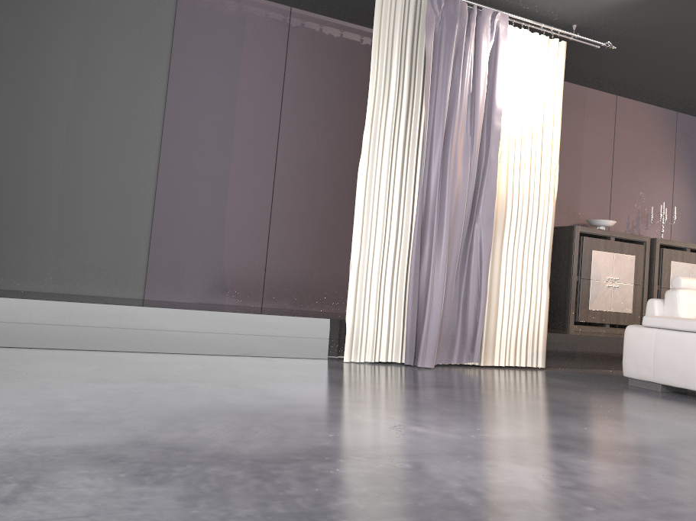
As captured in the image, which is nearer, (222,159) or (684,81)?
(222,159)

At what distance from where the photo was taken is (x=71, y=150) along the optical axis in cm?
523

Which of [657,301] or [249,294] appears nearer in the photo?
[657,301]

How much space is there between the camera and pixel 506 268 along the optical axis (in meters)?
5.58

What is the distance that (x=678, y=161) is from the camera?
8.14 m

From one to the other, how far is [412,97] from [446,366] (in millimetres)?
2109

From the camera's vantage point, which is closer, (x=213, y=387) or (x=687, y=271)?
(x=213, y=387)

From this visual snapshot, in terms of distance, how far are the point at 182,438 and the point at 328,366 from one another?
7.80 ft

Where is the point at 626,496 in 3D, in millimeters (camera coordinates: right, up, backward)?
(840, -710, -2072)

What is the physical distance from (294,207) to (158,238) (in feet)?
3.99

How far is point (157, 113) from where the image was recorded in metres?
5.51

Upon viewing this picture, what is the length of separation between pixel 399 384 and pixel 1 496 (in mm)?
2725

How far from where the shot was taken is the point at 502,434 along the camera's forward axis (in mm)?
2839

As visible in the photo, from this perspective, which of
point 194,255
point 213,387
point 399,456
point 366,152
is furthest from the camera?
point 194,255

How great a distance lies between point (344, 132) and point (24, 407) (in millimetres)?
4236

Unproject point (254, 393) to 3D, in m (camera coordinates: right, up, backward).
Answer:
(-0.45, -0.64, -3.30)

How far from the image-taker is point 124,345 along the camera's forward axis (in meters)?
4.43

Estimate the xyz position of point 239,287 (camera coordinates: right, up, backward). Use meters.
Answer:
(-0.93, -0.23, -5.80)

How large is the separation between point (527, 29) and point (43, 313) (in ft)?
15.2

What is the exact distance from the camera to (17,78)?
5063mm

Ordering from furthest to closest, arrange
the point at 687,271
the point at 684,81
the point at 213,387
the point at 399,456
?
the point at 687,271, the point at 684,81, the point at 213,387, the point at 399,456

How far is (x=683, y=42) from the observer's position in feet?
19.8

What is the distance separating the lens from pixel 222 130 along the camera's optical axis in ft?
18.8
